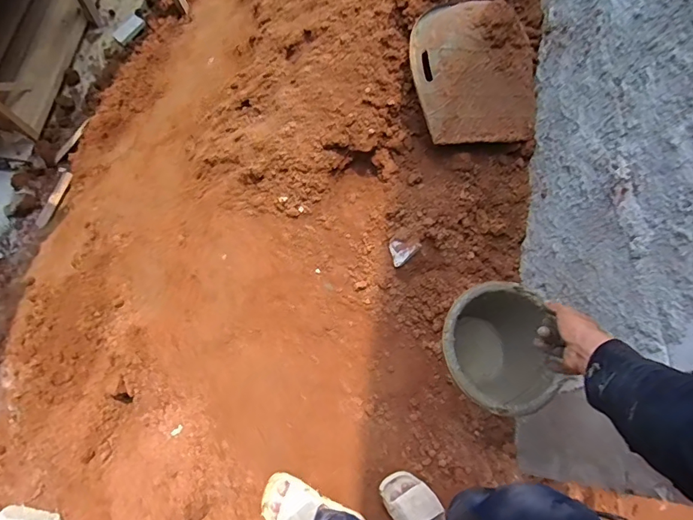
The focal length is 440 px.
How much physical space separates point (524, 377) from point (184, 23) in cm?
238.7

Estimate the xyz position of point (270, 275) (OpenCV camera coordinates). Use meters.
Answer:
(-0.226, 0.047, 1.316)

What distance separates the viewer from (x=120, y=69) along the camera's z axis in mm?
2241

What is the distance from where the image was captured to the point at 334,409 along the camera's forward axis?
1299mm

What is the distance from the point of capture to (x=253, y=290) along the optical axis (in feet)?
4.261

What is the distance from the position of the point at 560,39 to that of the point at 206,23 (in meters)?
1.756

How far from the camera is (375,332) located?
4.483ft

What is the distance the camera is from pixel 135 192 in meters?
1.773

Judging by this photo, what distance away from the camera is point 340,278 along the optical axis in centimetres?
137.1

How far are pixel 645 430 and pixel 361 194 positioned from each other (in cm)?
108.8

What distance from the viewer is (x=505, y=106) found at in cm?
130.7

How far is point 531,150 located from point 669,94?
2.033 feet

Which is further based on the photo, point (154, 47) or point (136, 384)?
point (154, 47)

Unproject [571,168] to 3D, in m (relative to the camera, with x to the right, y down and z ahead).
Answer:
(0.575, -0.233, 1.132)

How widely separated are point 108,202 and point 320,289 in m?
1.028

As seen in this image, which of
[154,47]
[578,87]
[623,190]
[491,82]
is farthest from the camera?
[154,47]

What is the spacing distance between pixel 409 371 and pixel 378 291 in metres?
0.263

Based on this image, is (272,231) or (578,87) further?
(272,231)

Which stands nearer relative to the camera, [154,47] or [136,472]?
[136,472]

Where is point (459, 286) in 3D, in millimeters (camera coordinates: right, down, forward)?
(349, 81, 1370)

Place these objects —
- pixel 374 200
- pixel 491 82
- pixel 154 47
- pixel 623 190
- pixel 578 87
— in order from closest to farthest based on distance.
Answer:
pixel 623 190 < pixel 578 87 < pixel 491 82 < pixel 374 200 < pixel 154 47

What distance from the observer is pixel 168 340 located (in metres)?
1.280

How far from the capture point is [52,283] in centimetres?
162.9
